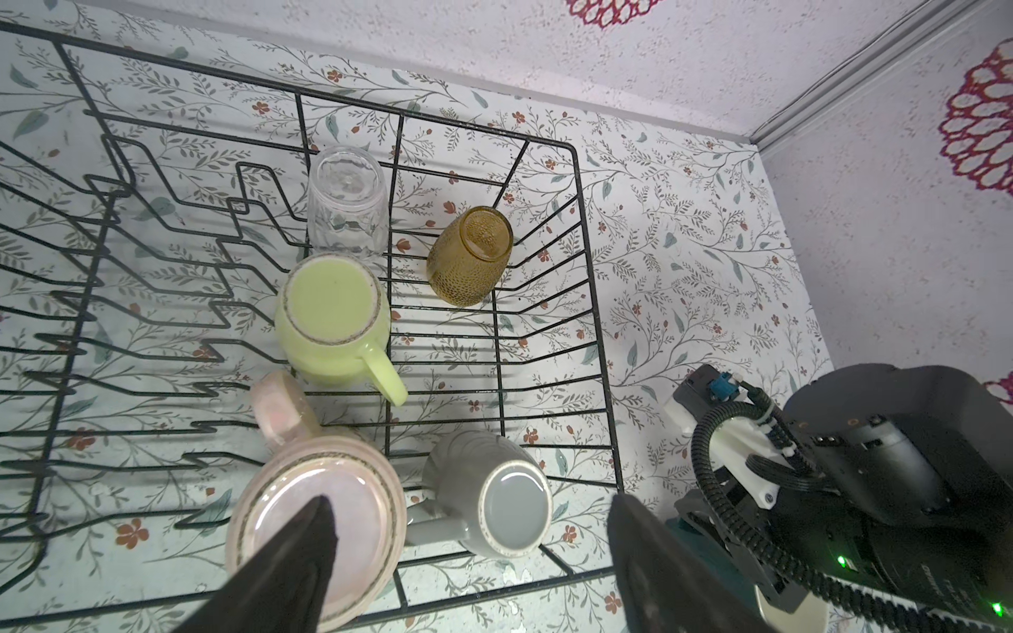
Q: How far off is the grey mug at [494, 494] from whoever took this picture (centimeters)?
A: 22.2 centimeters, roughly.
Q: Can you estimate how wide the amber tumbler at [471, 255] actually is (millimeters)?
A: 64 millimeters, roughly.
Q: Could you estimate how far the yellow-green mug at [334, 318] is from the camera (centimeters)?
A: The camera is 21.7 centimeters from the yellow-green mug at [334, 318].
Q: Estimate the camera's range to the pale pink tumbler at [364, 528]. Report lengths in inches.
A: Maybe 7.2 inches.
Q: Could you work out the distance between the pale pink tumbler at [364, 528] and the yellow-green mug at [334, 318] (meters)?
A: That's roughly 0.110 meters.
